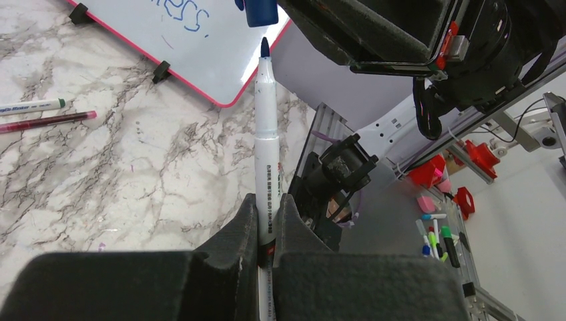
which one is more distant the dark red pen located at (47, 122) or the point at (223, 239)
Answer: the dark red pen located at (47, 122)
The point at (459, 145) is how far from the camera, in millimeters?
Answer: approximately 1287 millimeters
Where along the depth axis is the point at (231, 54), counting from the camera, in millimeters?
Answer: approximately 522 millimeters
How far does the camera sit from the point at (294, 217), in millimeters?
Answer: approximately 108 millimeters
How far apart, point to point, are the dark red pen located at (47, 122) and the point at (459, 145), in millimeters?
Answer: approximately 1423 millimeters
